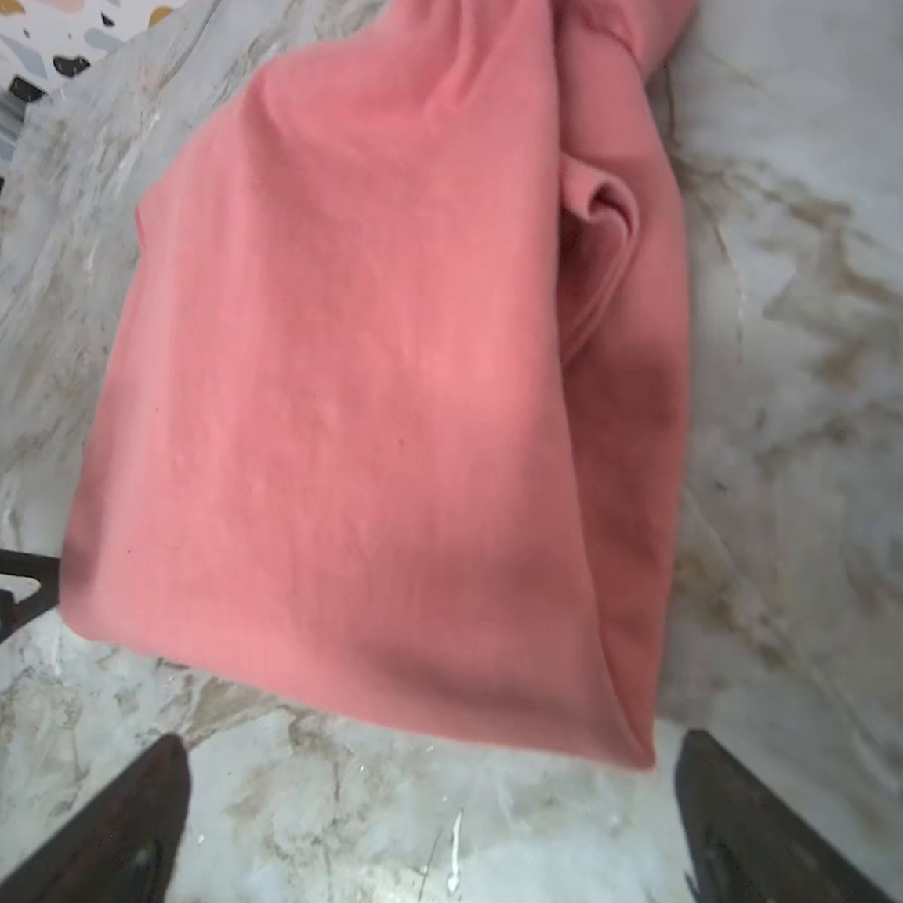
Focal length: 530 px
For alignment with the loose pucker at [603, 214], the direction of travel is right.
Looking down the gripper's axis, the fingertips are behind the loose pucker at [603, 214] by 7.7 centimetres.
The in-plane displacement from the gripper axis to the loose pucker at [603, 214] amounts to 4.3 centimetres to the right and 7.9 centimetres up.
